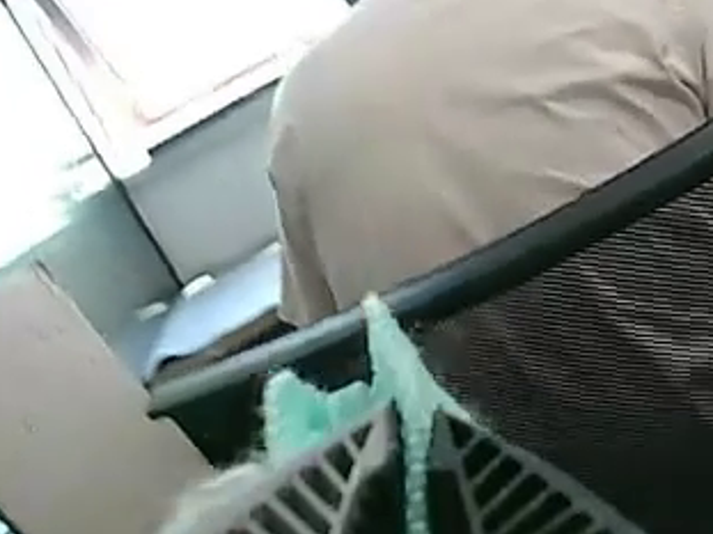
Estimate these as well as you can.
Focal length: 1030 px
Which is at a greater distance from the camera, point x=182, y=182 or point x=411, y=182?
The farther one is point x=182, y=182.
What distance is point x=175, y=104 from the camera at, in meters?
It's roughly 2.53 metres from the lens.
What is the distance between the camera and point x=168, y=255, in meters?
It's roughly 2.54 metres from the lens.
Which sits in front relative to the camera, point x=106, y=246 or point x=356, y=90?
It's point x=356, y=90.
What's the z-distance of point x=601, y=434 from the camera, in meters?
Somewhere near 0.72 metres.
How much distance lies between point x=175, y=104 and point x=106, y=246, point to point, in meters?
Best guess: 0.50 metres.
